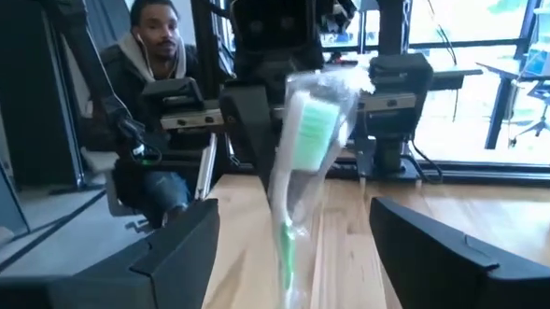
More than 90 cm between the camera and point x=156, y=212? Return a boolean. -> True
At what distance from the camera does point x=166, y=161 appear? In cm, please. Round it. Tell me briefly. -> Looks like 72 cm.
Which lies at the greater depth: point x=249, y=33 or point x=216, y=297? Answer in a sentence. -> Point x=216, y=297 lies farther out.
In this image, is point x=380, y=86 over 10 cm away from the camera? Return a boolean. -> True
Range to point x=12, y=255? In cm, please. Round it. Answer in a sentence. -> It's about 167 cm away.
